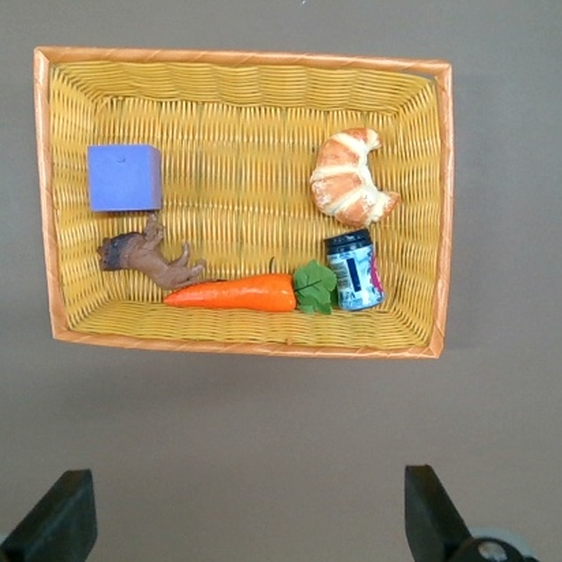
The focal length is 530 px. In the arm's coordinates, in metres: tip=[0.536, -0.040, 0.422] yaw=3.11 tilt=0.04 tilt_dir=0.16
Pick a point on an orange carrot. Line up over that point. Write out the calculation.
Orange carrot: pixel (266, 293)
Going straight down, the gripper lands at: (288, 295)
Error right in the picture ≈ -0.022 m
Error up in the picture ≈ 0.001 m
Picture right, in the arm's axes = (cos(yaw), sin(yaw)) = (cos(3.11), sin(3.11)) = (-1.000, 0.032)
Picture up, in the arm's axes = (-sin(yaw), cos(yaw)) = (-0.032, -1.000)
Move = error right × picture right + error up × picture up = -0.022 × (-1.000, 0.032) + 0.001 × (-0.032, -1.000) = (0.022, -0.002) m
New position = tip + move = (0.536, -0.040) + (0.022, -0.002) = (0.558, -0.042) m
Distance to move = √(0.022² + (-0.002)²) = 0.022 m
Lined up before moving (within 0.02 m)? 0.022 ≥ 0.02, so no
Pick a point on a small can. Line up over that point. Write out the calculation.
Small can: pixel (348, 253)
Going straight down, the gripper lands at: (288, 295)
Error right in the picture ≈ 0.062 m
Error up in the picture ≈ 0.044 m
Picture right, in the arm's axes = (cos(yaw), sin(yaw)) = (cos(3.11), sin(3.11)) = (-1.000, 0.032)
Picture up, in the arm's axes = (-sin(yaw), cos(yaw)) = (-0.032, -1.000)
Move = error right × picture right + error up × picture up = 0.062 × (-1.000, 0.032) + 0.044 × (-0.032, -1.000) = (-0.063, -0.042) m
New position = tip + move = (0.536, -0.040) + (-0.063, -0.042) = (0.473, -0.082) m
Distance to move = √((-0.063)² + (-0.042)²) = 0.076 m
Lined up before moving (within 0.02 m)? 0.076 ≥ 0.02, so no
